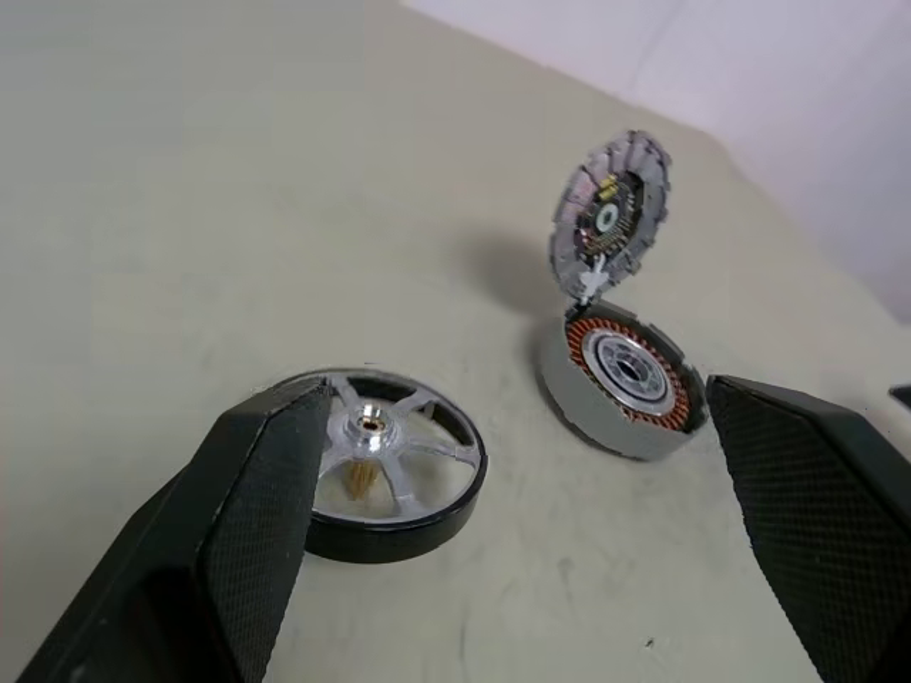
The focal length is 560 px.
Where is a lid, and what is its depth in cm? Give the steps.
Location: (612, 209)
Opposite edges: (571, 296), (648, 134)
Apparent span = √((648 − 571)² + (296 − 134)²) = 179 px
True span ≈ 8.3 cm
Distance from the camera = focal length × true span ÷ apparent span = 560 × 8.3 ÷ 179 = 26.0 cm
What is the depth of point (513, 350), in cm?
28.8
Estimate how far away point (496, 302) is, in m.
0.308
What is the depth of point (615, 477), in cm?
25.9
